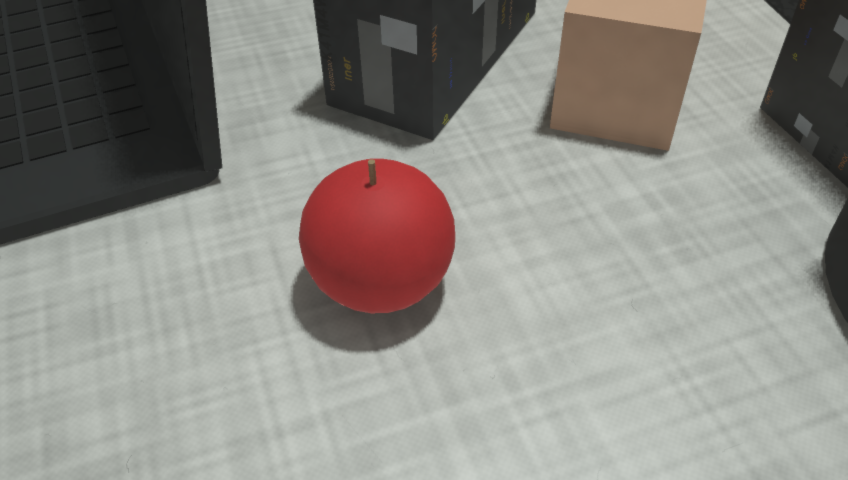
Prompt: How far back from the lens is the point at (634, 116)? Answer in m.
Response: 0.372 m

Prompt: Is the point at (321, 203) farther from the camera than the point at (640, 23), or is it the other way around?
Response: the point at (640, 23)

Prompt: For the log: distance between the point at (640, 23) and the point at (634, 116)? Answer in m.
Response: 0.048 m

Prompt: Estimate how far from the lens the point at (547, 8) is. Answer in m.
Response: 0.466 m

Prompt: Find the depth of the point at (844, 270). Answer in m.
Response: 0.305 m

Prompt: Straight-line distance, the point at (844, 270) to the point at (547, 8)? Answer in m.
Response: 0.235 m

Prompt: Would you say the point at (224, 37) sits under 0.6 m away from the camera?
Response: yes

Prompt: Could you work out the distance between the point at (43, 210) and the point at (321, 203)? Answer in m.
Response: 0.137 m

